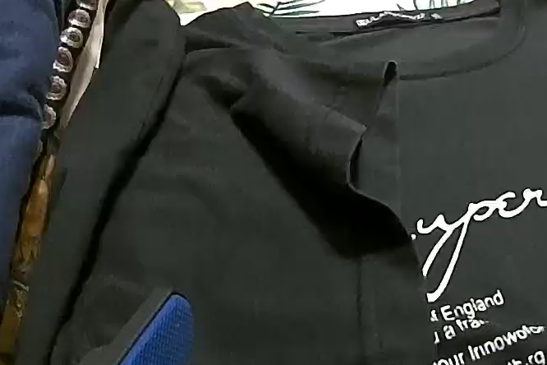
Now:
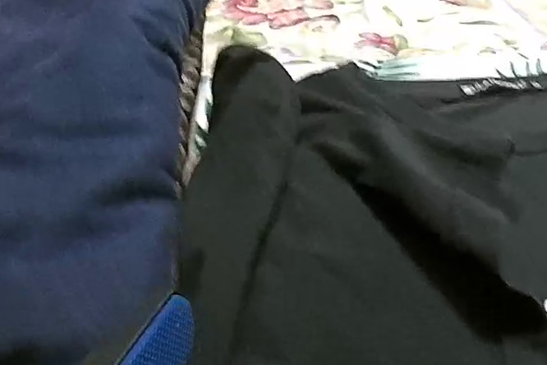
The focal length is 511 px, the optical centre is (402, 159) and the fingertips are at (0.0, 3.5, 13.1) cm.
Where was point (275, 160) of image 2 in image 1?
[148, 90]
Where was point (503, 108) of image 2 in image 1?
[398, 38]
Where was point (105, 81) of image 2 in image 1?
out of view
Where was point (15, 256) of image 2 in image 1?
out of view
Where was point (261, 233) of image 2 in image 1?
[127, 158]
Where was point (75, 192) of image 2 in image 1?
out of view
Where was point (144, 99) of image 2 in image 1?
[16, 29]
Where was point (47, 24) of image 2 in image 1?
out of view
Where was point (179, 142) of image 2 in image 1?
[50, 70]
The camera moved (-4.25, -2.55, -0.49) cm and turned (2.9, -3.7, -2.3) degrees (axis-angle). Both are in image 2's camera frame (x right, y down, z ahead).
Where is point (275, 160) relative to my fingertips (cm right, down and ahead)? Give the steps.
Same point in image 1: (148, 90)
Lens distortion: too large to triangulate
Depth ≈ 22.2 cm
Right of the camera = (x - centre x) × depth / focal length = (275 - 402) × 22.2 / 511 = -5.5 cm
Down from the camera = (y - centre y) × depth / focal length = (160 - 159) × 22.2 / 511 = 0.0 cm
From the fingertips = (right, down, depth) - fingertips = (-5.5, 0.0, 22.2) - (0.0, 3.5, 13.1) = (-5.5, -3.5, 9.1) cm
Between the fingers? no
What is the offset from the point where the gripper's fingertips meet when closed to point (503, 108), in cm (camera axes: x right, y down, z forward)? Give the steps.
Same point in image 1: (398, 38)
Lens distortion: small
Without the rotation = (398, 38) rotated by (-2.9, 3.7, 2.3) degrees = (435, 65)
Parallax in x = 435 - 503 = -68 px
Pixels from centre = 435 - 402 = 33 px
Depth = (focal length × move right - pixels from centre × move ahead) / parallax = (511 × (-4.25) - 33 × (-0.49)) / (-68) = (-2171.75 - (-16.17)) / (-68) = -2155.58 / (-68) = 31.7 cm
Right of the camera ≈ 6.4 cm
Down from the camera ≈ -3.2 cm
From the fingertips = (right, down, depth) - fingertips = (6.4, -3.2, 31.7) - (0.0, 3.5, 13.1) = (6.4, -6.7, 18.6) cm
Between the fingers? no
